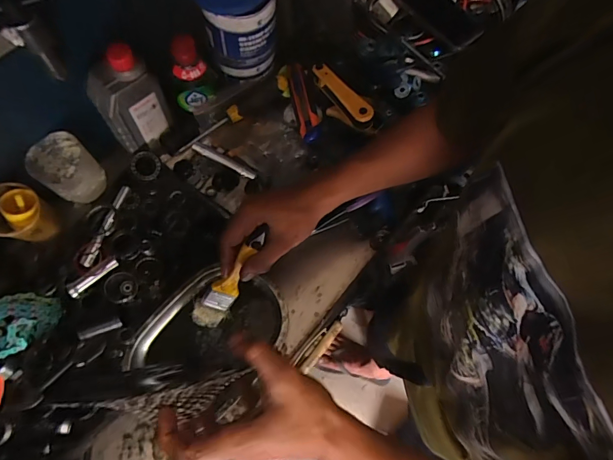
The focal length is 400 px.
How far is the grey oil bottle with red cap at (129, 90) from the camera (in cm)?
55.6
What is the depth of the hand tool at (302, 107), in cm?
64.9
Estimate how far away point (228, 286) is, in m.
0.49
